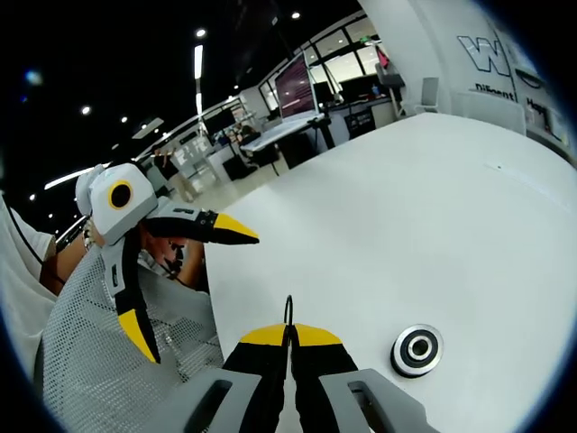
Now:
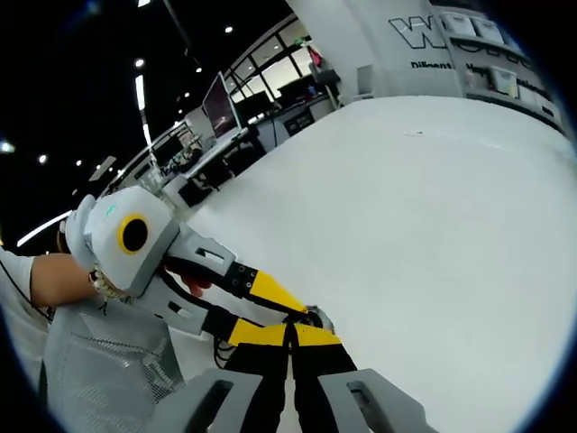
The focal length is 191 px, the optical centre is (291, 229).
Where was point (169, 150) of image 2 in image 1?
[220, 122]
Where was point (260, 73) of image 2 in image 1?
[322, 63]
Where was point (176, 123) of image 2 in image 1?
[230, 97]
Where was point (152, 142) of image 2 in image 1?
[203, 112]
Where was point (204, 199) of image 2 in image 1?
[247, 176]
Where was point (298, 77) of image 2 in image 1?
[362, 74]
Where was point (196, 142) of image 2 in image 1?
[248, 119]
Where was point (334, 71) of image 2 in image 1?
[400, 76]
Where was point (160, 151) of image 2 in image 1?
[211, 121]
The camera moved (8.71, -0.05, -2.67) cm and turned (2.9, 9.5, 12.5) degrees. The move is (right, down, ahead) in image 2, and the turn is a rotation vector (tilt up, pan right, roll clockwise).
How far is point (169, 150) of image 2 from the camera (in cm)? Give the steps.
Match in image 1: (220, 122)
Lens distortion: too large to triangulate
Depth ≈ 274.5 cm
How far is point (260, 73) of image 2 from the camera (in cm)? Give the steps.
Match in image 1: (322, 63)
Lens distortion: too large to triangulate
Depth ≈ 296.1 cm
